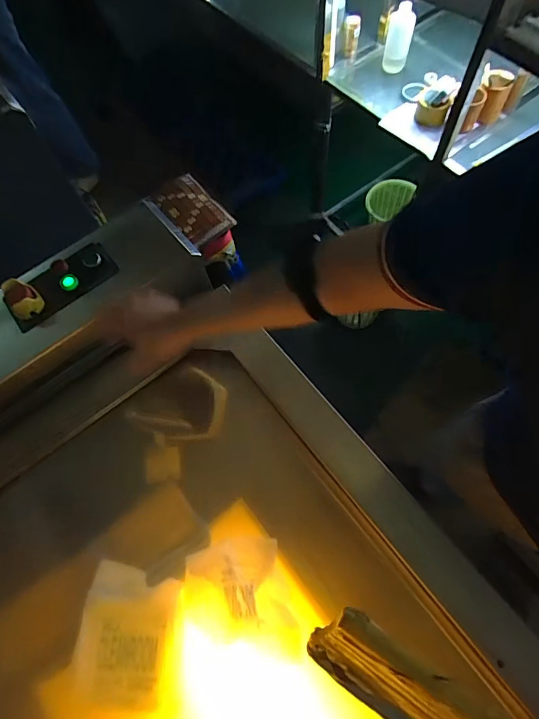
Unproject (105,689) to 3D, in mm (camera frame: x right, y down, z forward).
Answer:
(-262, 529, 641)

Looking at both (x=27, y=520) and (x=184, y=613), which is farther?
(x=27, y=520)

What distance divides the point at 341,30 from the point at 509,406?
4.231ft

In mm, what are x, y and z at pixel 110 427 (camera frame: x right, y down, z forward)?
(-326, 138, 819)

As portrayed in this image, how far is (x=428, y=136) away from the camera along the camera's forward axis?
1133 mm

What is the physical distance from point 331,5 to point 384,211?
82.4cm

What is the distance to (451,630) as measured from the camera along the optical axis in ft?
1.743

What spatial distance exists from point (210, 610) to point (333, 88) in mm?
1505

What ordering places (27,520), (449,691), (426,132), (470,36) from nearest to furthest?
(449,691)
(27,520)
(426,132)
(470,36)

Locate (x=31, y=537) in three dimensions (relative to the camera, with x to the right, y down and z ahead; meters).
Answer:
(-0.455, 0.341, 0.770)

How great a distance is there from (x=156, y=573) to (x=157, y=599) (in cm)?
5.9

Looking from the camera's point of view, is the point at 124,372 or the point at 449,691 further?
the point at 124,372

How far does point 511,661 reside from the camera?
655 mm

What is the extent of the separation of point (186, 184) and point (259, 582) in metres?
1.235

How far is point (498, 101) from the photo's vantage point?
1.111 m

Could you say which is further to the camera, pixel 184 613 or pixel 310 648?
pixel 184 613

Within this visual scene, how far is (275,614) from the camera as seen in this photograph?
674 mm

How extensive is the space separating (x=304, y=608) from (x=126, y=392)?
48.1 cm

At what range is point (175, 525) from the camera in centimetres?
77.5

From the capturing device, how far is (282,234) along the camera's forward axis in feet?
4.957

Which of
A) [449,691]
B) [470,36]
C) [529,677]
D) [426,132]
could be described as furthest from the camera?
[470,36]

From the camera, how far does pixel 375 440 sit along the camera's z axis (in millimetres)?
1330

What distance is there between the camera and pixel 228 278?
5.002ft
